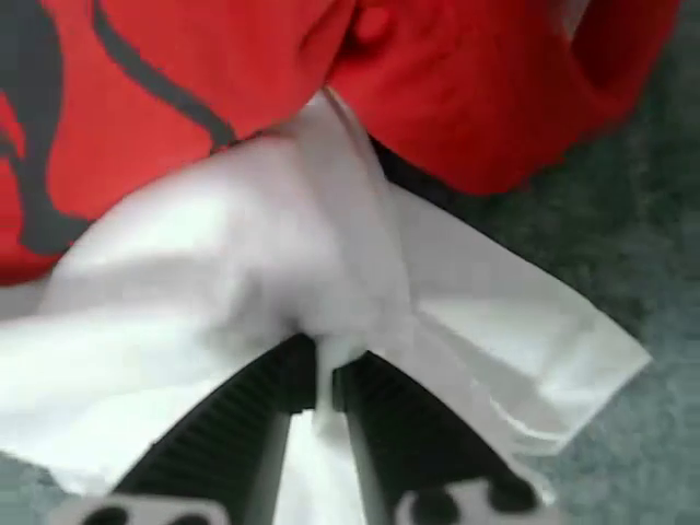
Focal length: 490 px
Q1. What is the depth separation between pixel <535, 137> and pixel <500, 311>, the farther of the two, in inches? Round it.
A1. With pixel <535, 137> set to zero depth, pixel <500, 311> sits at 1 inch.

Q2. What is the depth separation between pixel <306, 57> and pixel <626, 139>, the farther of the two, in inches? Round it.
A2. With pixel <306, 57> set to zero depth, pixel <626, 139> sits at 1 inch.

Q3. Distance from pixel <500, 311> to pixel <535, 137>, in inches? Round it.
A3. As the crow flies, pixel <535, 137> to pixel <500, 311> is 2 inches.

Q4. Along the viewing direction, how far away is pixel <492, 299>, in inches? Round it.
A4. Measured from the camera, pixel <492, 299> is 5 inches away.

